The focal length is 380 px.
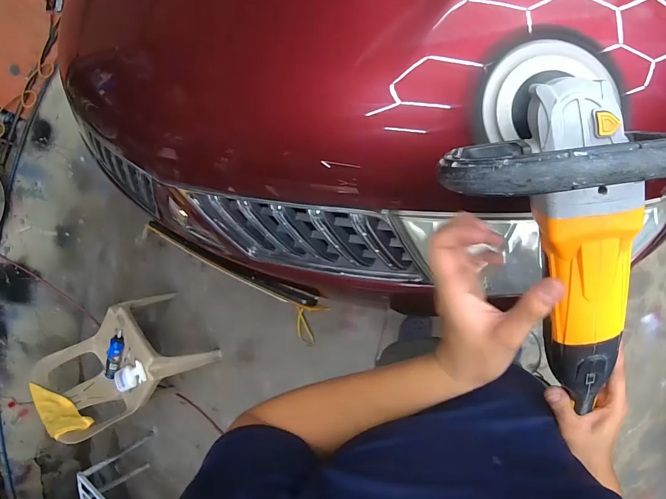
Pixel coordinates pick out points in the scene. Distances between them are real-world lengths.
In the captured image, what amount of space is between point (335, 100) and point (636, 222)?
4.730 ft

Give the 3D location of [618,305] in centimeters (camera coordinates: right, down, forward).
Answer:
(23.7, 4.8, 25.3)

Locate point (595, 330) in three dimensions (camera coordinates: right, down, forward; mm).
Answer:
(219, 71, 263)

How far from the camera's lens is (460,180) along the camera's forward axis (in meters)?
0.216

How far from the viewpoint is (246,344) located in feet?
5.374

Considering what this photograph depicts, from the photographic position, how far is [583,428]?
11.85 inches

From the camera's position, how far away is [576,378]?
29.0 cm

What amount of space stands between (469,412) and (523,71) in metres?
0.321

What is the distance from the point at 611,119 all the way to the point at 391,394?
293 millimetres

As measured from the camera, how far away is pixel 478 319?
0.923 ft

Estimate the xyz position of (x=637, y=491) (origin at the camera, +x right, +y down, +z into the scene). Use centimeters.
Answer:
(126.6, 111.7, 102.5)

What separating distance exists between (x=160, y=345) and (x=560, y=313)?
1955mm

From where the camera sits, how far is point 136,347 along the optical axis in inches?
53.60

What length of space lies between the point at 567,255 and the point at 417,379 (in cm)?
16.8

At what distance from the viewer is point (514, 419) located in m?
0.309

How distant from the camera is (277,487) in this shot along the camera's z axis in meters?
0.211

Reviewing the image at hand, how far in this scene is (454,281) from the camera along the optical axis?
0.294 meters
